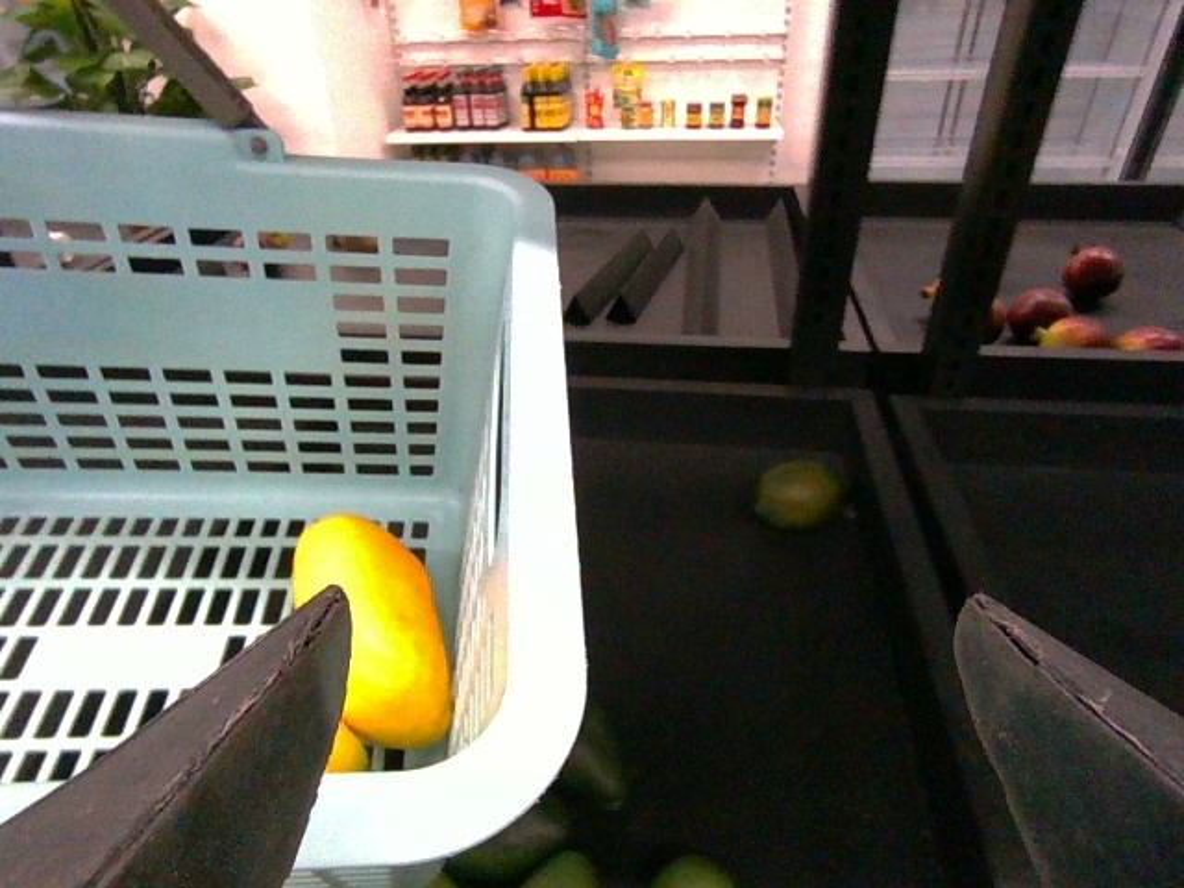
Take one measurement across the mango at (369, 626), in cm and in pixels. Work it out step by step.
Actual size ≈ 10.2 cm
Edges: (347, 515), (394, 747)
Size in the image = √((394 − 347)² + (747 − 515)²) = 237 px
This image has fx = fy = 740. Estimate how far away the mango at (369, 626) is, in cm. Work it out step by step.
Depth = focal length × actual size ÷ size in the image = 740 × 10.2 ÷ 237 = 31.8 cm
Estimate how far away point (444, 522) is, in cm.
40.1
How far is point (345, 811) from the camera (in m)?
0.128
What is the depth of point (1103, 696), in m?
0.077
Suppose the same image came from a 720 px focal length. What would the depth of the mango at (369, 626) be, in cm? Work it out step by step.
Depth = focal length × actual size ÷ size in the image = 720 × 10.2 ÷ 237 = 31.0 cm
